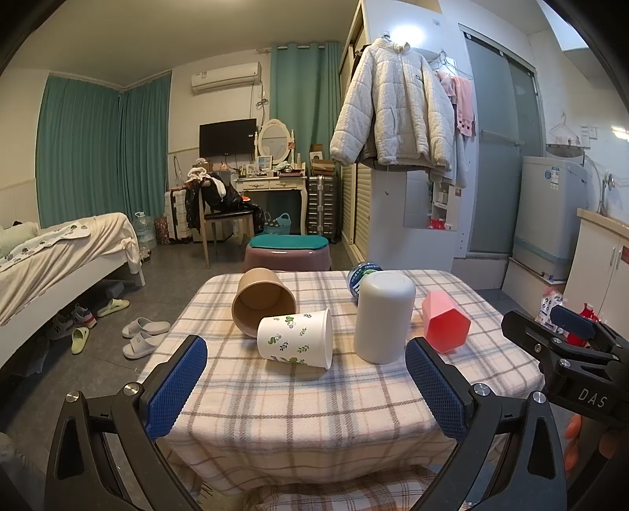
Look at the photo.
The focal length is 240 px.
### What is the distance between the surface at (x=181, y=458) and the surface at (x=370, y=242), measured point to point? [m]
About 1.337 m

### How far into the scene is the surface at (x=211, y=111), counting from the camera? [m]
About 2.390 m

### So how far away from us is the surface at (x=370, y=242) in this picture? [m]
About 1.361 m

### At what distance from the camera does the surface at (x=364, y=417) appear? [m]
About 0.206 m

